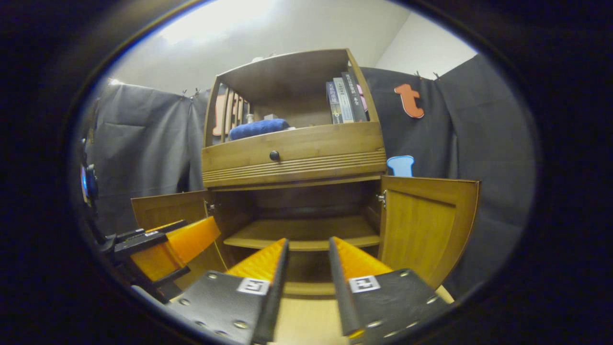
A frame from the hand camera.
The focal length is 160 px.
Roughly how far is the point at column 409, row 131 from the small metal hinge at column 381, row 197 in the actual scene? In cm, please. Just the number.
Answer:
60.9
Would you say the point at column 248, row 117 is behind the round dark knob at column 274, row 155, depth-wise, from the camera's view? True or false?
Answer:
True.
What distance is there between the point at column 298, row 109 and the round dark knob at column 274, row 155? In cm, please. Just the number.
Answer:
51.4
From the camera, how far is the closed drawer at column 297, row 151? In cm, please. Just the number.
Answer:
37.9
What depth would a depth sensor at the camera report for the point at column 298, row 109? In cm, please. Just the number.
Answer:
75.1
